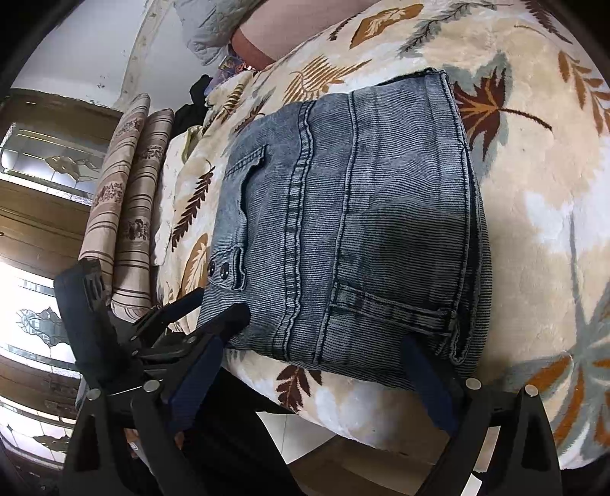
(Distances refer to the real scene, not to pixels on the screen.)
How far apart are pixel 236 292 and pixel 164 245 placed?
499 mm

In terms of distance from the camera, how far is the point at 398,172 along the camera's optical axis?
0.361ft

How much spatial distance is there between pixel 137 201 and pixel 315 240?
0.647m

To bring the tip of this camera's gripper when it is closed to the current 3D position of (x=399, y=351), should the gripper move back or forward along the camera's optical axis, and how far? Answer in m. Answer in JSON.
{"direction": "back", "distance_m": 0.024}

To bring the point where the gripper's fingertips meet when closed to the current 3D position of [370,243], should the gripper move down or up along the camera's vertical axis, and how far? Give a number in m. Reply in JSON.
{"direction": "up", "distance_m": 0.049}

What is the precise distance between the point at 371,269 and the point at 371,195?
39 mm

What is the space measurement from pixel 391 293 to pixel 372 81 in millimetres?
219

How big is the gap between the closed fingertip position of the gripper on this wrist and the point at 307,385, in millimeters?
65

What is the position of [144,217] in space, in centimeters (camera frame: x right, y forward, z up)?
(-45.7, 52.3, 14.2)

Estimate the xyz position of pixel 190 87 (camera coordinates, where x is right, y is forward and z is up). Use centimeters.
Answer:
(-55.8, 75.5, 85.7)

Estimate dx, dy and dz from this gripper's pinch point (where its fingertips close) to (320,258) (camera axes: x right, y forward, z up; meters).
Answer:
(0.006, 0.001, 0.042)

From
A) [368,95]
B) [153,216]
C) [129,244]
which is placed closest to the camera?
[368,95]

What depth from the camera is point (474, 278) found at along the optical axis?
0.287 ft

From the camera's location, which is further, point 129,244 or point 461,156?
point 129,244

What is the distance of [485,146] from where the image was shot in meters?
0.100

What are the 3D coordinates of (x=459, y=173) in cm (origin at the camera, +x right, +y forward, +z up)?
(7.6, 9.3, 4.8)

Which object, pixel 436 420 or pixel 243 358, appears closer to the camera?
pixel 436 420

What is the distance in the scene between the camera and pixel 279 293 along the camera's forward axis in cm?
14.3

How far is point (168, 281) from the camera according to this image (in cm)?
44.9

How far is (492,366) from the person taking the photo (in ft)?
0.269

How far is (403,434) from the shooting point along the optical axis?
0.108m

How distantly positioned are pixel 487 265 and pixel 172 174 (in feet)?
2.457

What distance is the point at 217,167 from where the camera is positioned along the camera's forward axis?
1.341 feet

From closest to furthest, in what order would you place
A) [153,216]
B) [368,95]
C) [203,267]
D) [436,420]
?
[436,420], [368,95], [203,267], [153,216]

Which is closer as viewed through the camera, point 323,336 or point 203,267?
point 323,336

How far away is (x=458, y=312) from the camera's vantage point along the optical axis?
89mm
